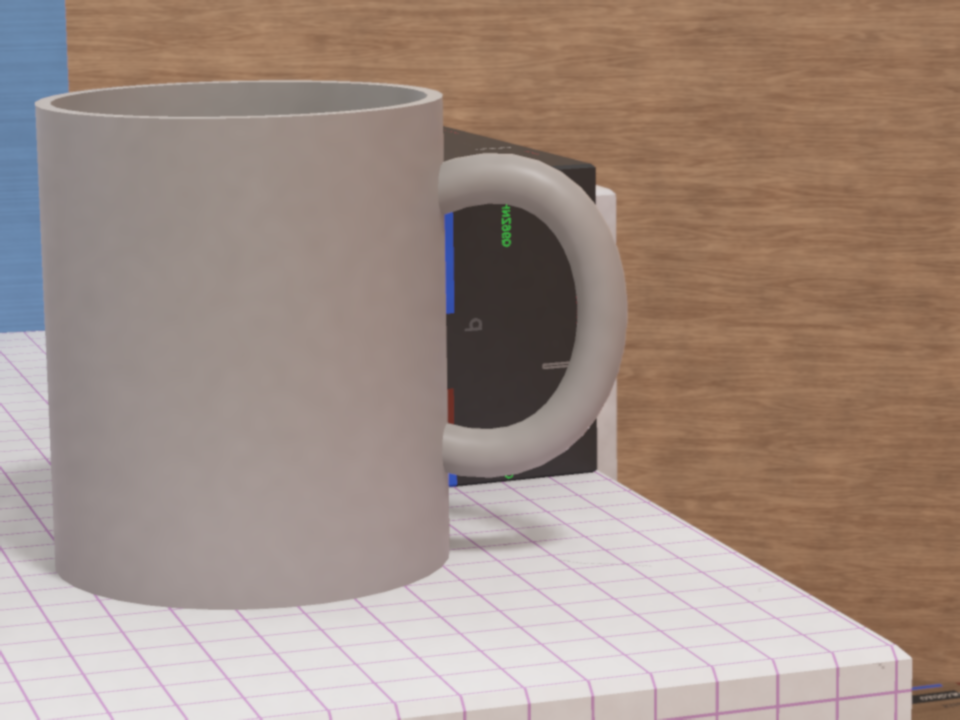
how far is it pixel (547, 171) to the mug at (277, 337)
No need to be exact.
66 mm
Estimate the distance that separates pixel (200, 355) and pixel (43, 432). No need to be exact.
180 mm
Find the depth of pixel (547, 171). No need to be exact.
540 mm
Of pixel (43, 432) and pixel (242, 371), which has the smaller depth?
pixel (242, 371)
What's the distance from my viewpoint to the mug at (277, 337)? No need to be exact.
515 mm
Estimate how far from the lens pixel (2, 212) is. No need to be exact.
820 mm
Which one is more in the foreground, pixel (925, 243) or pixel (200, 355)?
pixel (200, 355)
